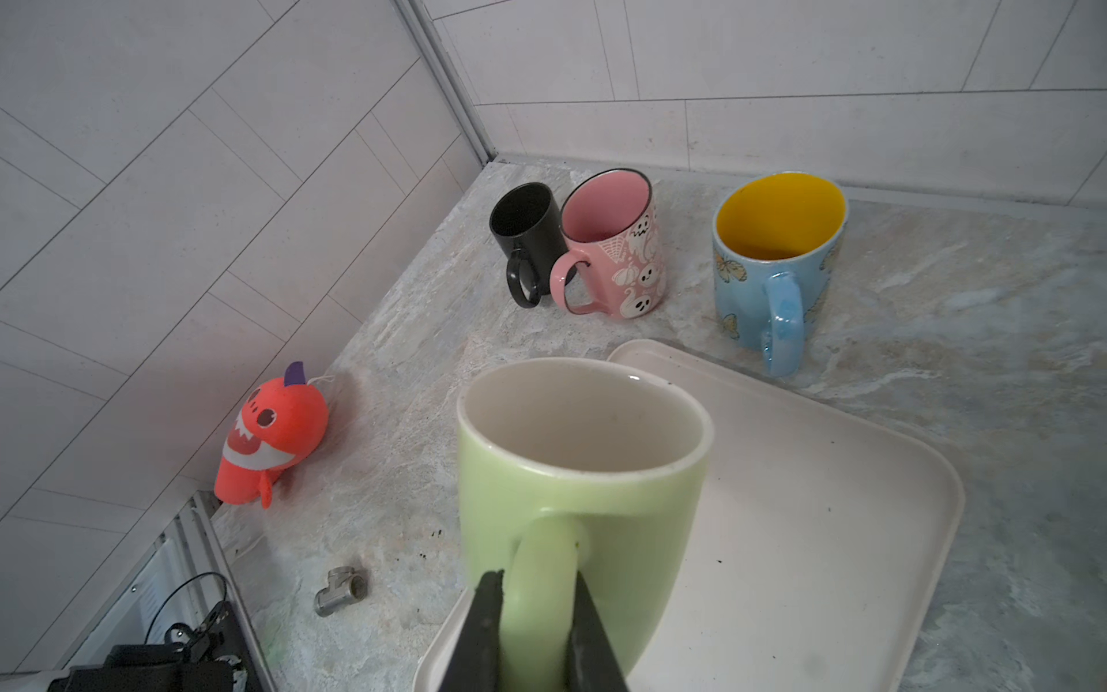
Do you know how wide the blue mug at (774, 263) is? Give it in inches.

3.3 inches.

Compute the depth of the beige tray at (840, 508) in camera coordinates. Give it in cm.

28.0 centimetres.

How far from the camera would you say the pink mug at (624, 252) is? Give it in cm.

34.8 centimetres.

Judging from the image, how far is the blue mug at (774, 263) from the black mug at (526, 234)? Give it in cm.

24.4 centimetres.

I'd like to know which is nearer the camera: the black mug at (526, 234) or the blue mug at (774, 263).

The blue mug.

